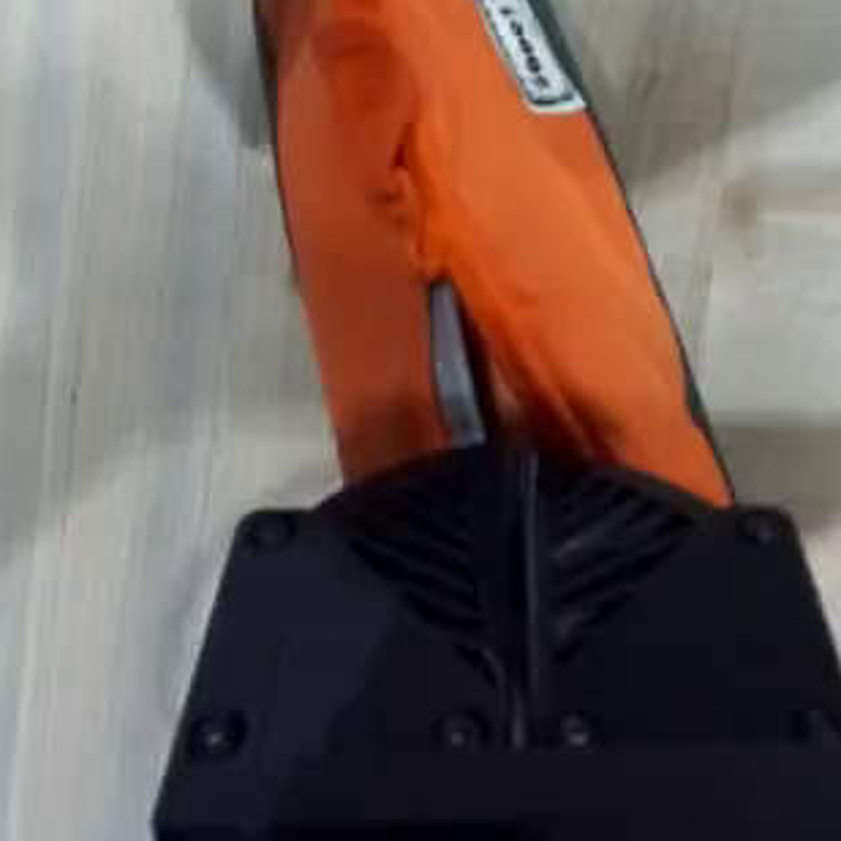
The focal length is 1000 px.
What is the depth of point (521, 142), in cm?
21.0
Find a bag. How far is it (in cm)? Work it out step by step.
Pixel: (439, 205)
Edges: (292, 254), (617, 175)
Size in the image = √((617 − 292)² + (254 − 175)²) = 334 px
Actual size ≈ 7.4 cm
Depth = focal length × actual size / size in the image = 1000 × 7.4 / 334 = 22.2 cm
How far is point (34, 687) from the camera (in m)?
0.304
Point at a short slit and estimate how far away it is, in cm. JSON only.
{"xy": [439, 352], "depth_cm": 19.7}
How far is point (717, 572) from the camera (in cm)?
15.9
